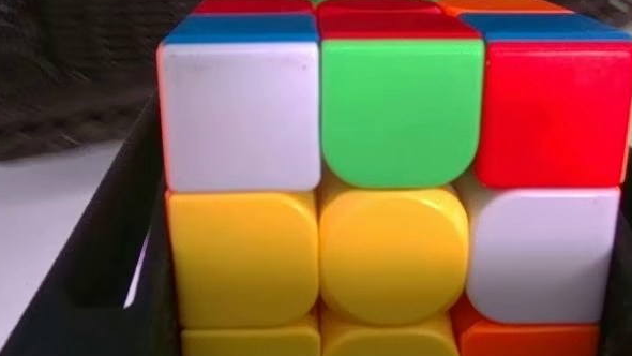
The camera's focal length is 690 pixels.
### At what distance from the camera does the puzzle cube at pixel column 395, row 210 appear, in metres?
roughly 0.092 m

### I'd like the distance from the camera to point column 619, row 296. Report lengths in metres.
roughly 0.094 m

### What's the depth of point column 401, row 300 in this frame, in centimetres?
roughly 9.8 cm

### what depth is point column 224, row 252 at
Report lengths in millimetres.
roughly 94 mm

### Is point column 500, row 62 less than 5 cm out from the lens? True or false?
false

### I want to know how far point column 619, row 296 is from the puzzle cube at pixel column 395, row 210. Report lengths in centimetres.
roughly 3.2 cm

